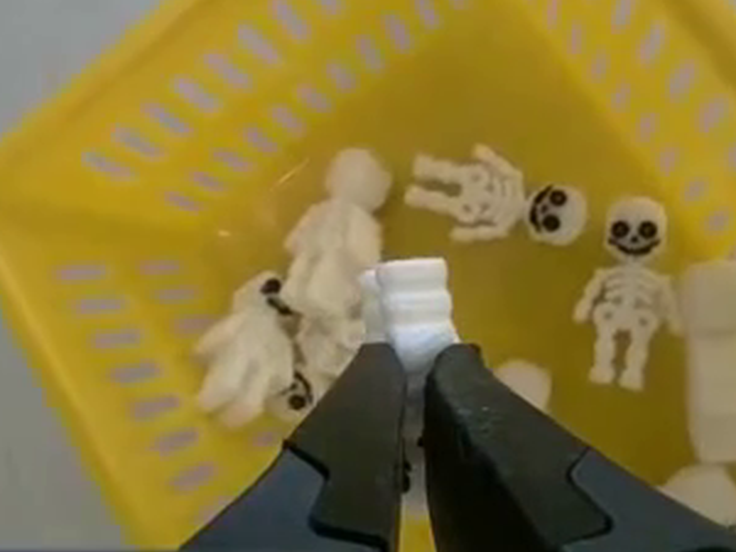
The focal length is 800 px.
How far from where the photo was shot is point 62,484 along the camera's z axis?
0.19 metres

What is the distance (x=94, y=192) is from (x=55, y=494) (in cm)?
8.4

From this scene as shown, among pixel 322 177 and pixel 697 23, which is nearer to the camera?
pixel 697 23

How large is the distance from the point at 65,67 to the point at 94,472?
11.2 cm

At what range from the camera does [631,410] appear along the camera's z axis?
15.2 centimetres

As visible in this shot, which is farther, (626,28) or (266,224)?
(266,224)

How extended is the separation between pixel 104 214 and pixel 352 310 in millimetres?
50

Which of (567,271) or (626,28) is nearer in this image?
(626,28)

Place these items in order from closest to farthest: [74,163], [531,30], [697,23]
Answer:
[697,23]
[74,163]
[531,30]

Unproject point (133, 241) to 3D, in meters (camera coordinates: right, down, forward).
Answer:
(-0.046, -0.007, 0.155)

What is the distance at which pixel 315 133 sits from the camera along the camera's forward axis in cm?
16.4

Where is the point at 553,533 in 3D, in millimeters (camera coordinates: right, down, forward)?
(14, 20, 64)

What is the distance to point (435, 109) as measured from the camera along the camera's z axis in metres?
0.17

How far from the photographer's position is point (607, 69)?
14.1 cm

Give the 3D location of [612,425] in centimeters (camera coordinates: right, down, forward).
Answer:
(4.6, 2.8, 15.3)

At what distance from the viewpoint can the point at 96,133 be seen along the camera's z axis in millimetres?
133

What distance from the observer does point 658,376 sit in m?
0.15

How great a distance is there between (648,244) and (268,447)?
3.19 inches

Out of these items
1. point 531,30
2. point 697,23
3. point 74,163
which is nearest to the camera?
point 697,23

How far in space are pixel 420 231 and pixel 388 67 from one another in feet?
0.11

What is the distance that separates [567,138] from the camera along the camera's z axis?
0.516 feet

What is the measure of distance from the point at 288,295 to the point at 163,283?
0.084ft

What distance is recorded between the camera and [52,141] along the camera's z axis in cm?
13.0
